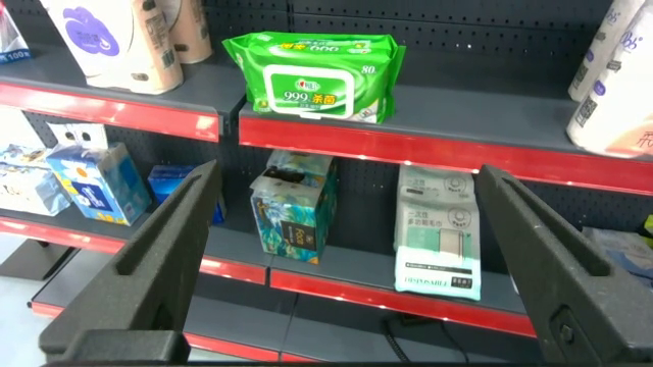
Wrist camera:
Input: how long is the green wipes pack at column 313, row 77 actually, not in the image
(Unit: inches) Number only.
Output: 7.7
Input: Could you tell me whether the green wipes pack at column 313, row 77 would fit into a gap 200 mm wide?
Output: yes
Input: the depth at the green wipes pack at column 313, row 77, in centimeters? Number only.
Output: 40.5
